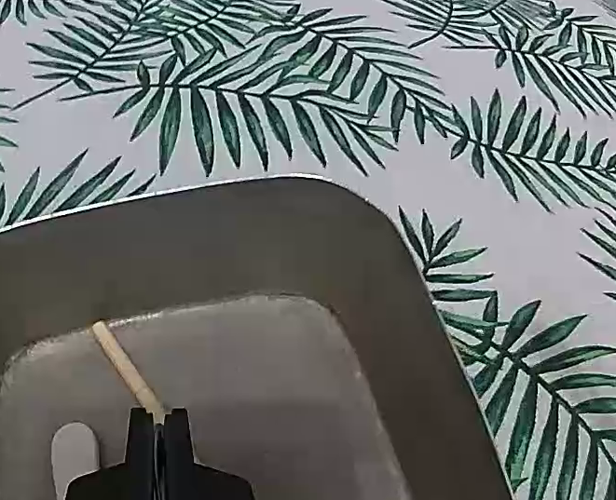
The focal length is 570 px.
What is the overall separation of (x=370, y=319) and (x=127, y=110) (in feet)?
0.491

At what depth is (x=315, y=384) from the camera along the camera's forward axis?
17.4 centimetres

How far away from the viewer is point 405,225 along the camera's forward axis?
0.724 ft

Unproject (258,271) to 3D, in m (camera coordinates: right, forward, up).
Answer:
(-0.015, 0.176, -0.007)

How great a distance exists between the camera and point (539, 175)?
25.0 cm

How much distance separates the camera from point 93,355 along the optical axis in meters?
0.166

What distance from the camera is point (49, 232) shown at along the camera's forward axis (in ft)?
0.447

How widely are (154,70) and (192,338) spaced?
0.152 metres

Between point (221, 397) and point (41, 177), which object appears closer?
point (221, 397)

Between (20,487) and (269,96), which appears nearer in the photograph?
(20,487)

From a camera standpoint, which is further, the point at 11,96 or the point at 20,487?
the point at 11,96

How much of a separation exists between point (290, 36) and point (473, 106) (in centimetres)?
10.1

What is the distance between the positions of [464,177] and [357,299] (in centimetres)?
10.0

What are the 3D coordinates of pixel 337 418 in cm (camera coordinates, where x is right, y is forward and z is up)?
(1.0, 16.9, -5.0)

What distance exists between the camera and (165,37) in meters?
0.284

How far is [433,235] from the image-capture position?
0.220 metres

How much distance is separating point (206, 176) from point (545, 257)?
0.466ft

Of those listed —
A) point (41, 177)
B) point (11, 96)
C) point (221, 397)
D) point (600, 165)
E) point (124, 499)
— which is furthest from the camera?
point (600, 165)

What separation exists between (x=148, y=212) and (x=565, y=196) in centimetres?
19.2

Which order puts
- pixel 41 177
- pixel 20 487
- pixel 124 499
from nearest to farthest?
pixel 124 499, pixel 20 487, pixel 41 177

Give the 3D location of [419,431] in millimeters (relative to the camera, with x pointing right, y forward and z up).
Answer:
(32, 148, -48)

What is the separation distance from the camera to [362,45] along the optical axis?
0.298 metres

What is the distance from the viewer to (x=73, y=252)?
145 mm
